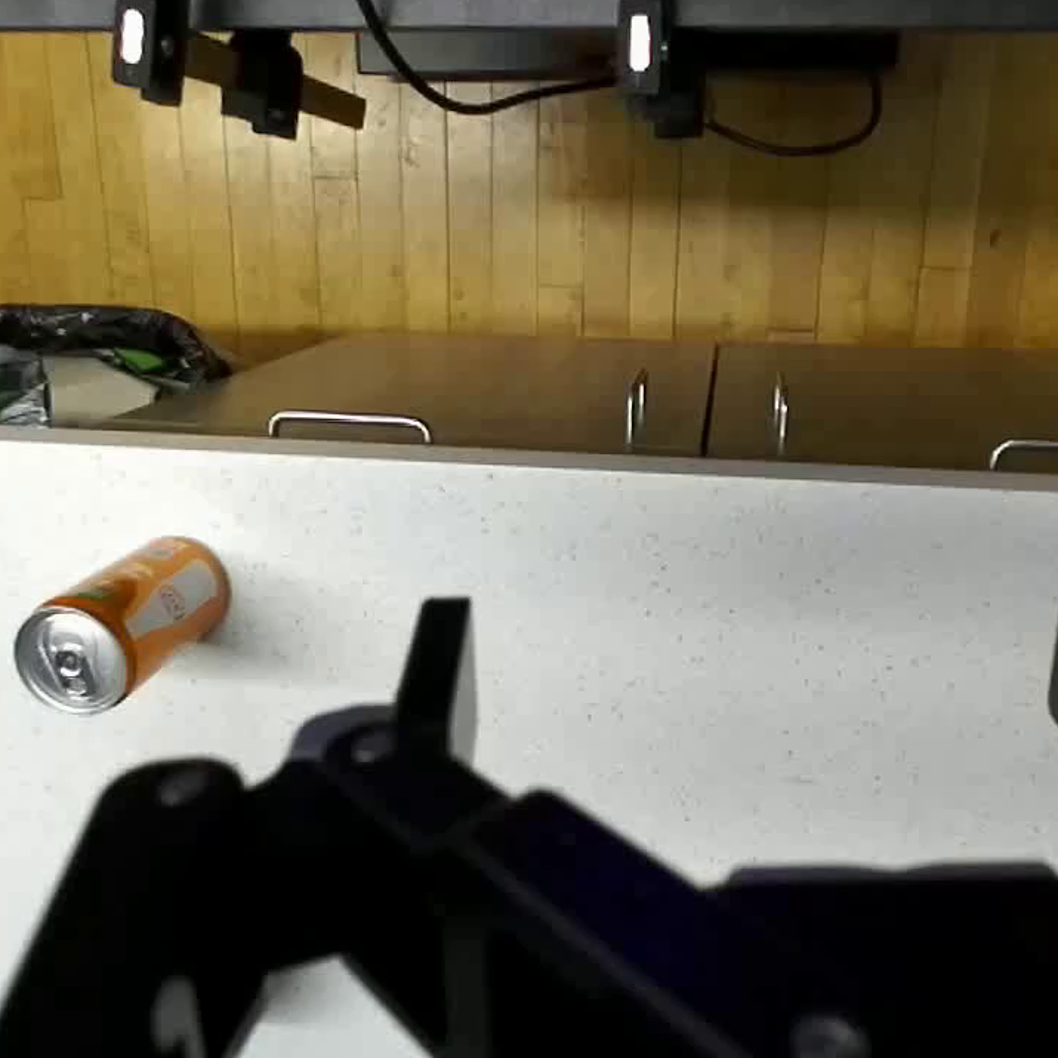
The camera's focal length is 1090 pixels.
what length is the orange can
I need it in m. It's 0.109 m long.
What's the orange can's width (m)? About 0.051 m.
